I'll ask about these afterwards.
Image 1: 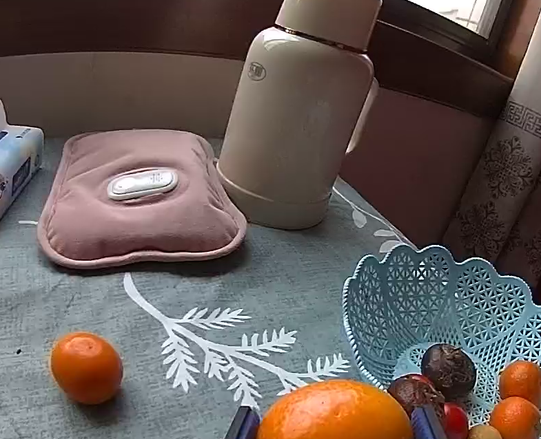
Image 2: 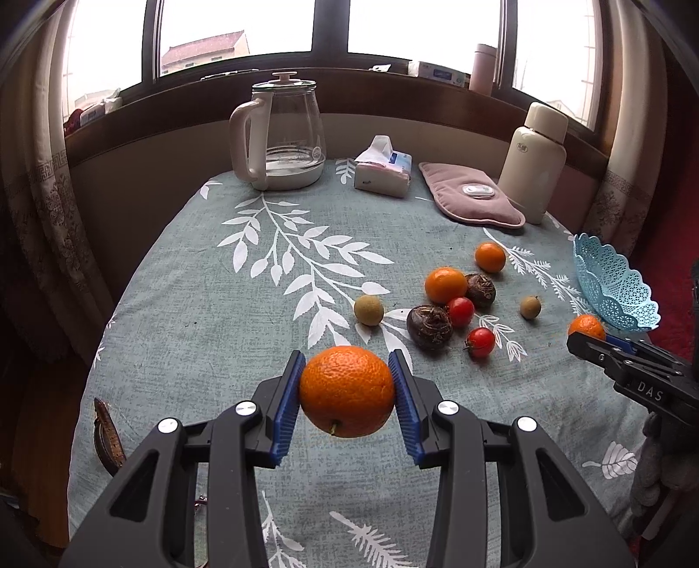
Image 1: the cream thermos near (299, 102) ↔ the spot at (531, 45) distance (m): 0.720
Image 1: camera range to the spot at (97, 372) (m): 0.197
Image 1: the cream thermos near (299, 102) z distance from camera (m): 0.369
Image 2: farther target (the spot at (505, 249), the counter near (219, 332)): spot at (505, 249)
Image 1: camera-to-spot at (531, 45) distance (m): 0.756
